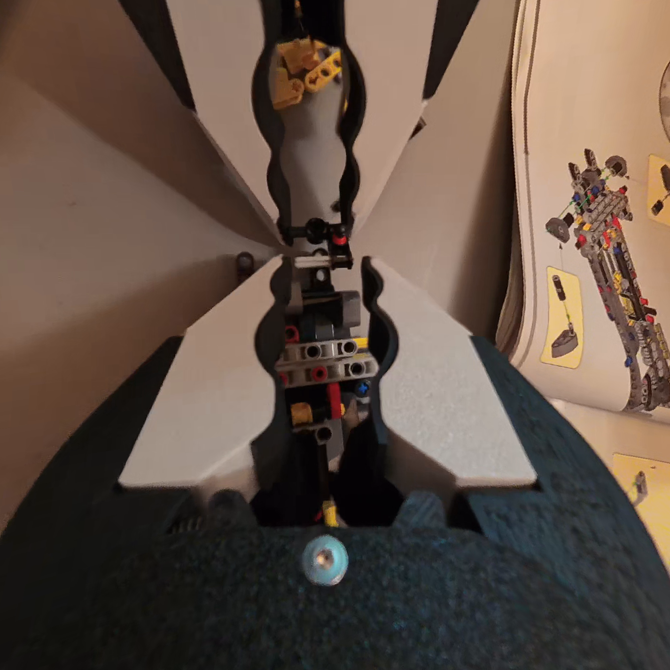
Judge whether the spot at (379, 323) lies more than 7 centimetres away from the camera. Yes or no? yes
Verify: the chassis at (324, 361) has smaller depth from the camera than the spot at (221, 123). Yes or no? no
Is it more than 20 centimetres from the camera to the spot at (259, 106)? Yes or no? no
please estimate depth for the spot at (657, 24) approx. 21.8 centimetres
Estimate the camera's range to the spot at (659, 445). approx. 23.2 centimetres
